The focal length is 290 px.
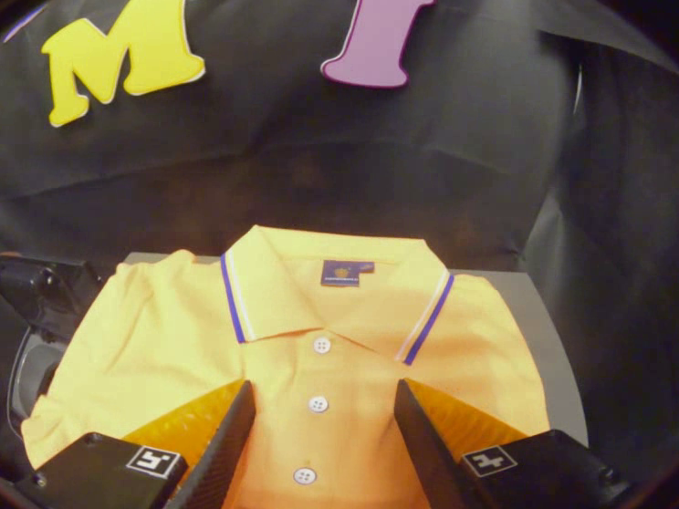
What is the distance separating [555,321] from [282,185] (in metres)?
0.620

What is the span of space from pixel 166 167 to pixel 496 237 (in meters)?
0.670

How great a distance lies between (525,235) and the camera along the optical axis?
0.516 m

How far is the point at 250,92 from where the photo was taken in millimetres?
390

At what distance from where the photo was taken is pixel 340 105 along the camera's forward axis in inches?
16.89

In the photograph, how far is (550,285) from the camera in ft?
1.522

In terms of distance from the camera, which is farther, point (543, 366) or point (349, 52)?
point (349, 52)

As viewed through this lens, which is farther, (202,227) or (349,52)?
(202,227)

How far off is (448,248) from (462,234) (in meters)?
0.047

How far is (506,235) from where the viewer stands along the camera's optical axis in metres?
0.533

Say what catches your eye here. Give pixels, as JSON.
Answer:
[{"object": "folded yellow polo shirt", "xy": [303, 349]}]

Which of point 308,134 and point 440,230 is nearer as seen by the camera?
point 308,134

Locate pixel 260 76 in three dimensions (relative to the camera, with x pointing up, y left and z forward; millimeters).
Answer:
(328, 120, 369)

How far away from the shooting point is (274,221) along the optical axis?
1.962 feet

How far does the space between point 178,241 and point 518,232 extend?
73.8 centimetres

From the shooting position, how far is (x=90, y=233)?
542 mm

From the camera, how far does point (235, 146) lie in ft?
1.521

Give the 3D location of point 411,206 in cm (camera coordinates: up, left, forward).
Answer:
(11.1, -14.4, 57.2)
